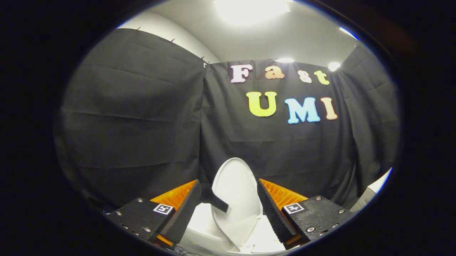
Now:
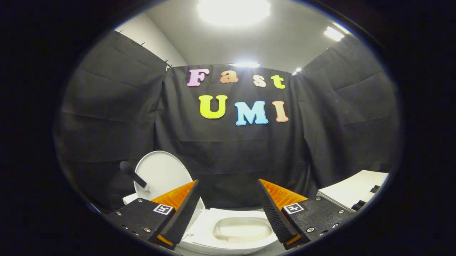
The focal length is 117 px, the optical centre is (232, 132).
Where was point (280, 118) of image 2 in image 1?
[330, 116]
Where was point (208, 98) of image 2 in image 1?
[257, 95]
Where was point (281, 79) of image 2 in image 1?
[324, 75]
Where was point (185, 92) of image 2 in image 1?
[230, 89]
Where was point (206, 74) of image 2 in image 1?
[249, 70]
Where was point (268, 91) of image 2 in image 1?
[314, 87]
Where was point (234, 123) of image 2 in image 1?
[286, 121]
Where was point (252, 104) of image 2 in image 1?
[302, 101]
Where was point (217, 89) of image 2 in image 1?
[264, 86]
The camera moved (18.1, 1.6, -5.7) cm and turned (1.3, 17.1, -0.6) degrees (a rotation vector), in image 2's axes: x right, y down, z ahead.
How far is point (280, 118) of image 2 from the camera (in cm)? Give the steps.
Match in image 1: (330, 116)
Lens distortion: too large to triangulate
Depth ≈ 126.3 cm
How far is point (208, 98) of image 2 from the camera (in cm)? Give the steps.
Match in image 1: (257, 95)
Lens distortion: too large to triangulate
Depth ≈ 121.7 cm
